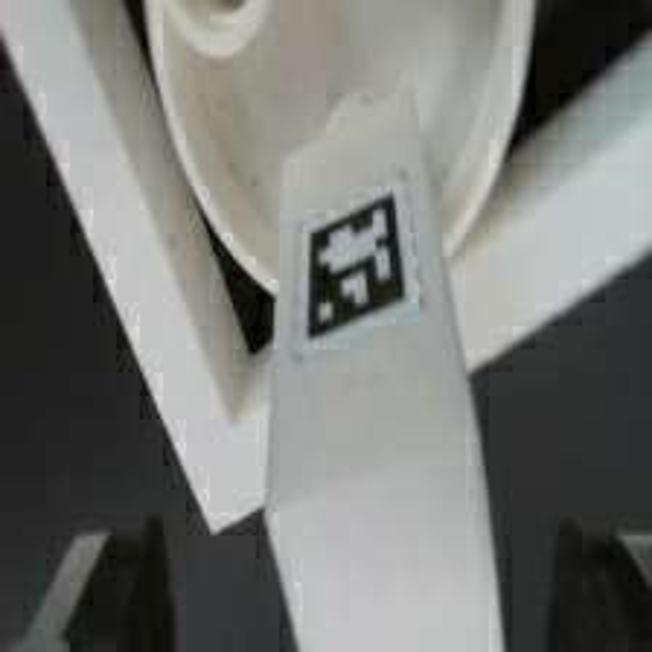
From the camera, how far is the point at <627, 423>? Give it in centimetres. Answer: about 17.6 centimeters
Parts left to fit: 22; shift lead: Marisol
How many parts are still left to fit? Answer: There are 22 parts left to fit.
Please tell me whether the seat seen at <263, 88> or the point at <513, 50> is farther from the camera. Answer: the seat seen at <263, 88>
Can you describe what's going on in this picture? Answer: A long white piece with a black-and-white patterned tag stands out in the middle, in front of a rounded white part with a raised rim. Two more white bars slant away on either side over a dark surface. Dark, blurry shapes at the bottom corners look like the gripper's fingers.
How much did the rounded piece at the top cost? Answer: I can't tell its price from a photo.
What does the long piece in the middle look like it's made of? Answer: It looks like it's made of smooth plastic.
